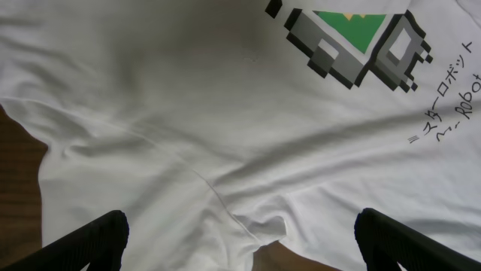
**Question:** Move the jaws to point at the creased T-shirt at (243, 119): how far each way? Reply in plain English.
**Answer:** Needs 1 millimetre right and 1 millimetre up to point at the creased T-shirt at (243, 119).

**Question:** Ignoring left-right and up-down, how far ahead of the fingers along the approach axis is the creased T-shirt at (243, 119)? Tell me briefly.
**Answer:** Roughly 104 millimetres.

